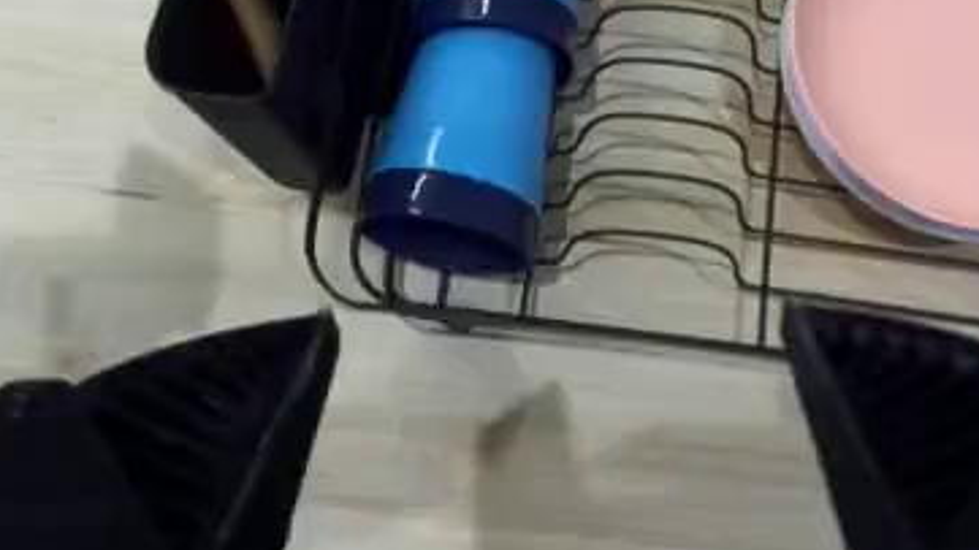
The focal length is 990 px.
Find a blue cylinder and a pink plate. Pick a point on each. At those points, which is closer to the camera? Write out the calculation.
Blue cylinder: at (454, 201), depth ≈ 38.9 cm
Pink plate: at (977, 28), depth ≈ 46.9 cm
Comparison: 38.9 < 46.9
Answer: blue cylinder
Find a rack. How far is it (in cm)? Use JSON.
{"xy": [706, 228], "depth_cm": 48.4}
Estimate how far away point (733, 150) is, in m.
0.494
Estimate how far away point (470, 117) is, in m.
0.400
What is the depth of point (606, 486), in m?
0.454
